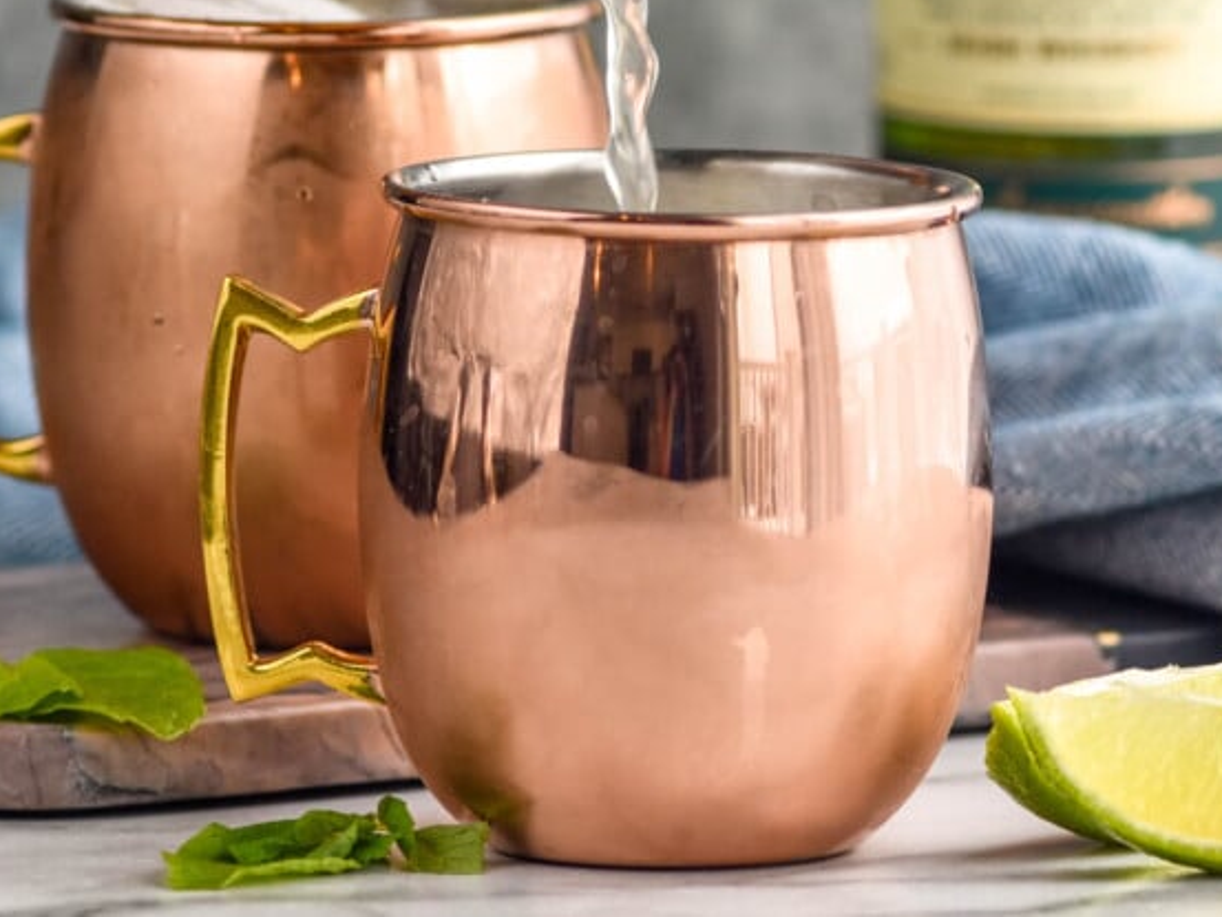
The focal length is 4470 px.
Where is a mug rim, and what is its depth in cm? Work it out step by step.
Position in the image: (681, 226)
Endpoints: (383, 193), (982, 202)
Span in the image = sqrt((982 - 383)^2 + (202 - 193)^2) = 599 px
Actual span: about 8.1 cm
Distance from the camera = focal length * actual span / span in the image = 4470 * 8.1 / 599 = 60.4 cm
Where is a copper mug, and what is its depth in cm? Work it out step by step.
Position in the image: (650, 500)
Endpoints: (202, 553), (984, 458)
Span in the image = sqrt((984 - 202)^2 + (553 - 458)^2) = 788 px
Actual span: about 10.5 cm
Distance from the camera = focal length * actual span / span in the image = 4470 * 10.5 / 788 = 59.6 cm
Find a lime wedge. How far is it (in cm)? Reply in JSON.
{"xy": [1218, 772], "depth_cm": 61.8}
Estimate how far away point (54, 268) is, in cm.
69.3
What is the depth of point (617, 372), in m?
0.59
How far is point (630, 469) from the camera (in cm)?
58.8
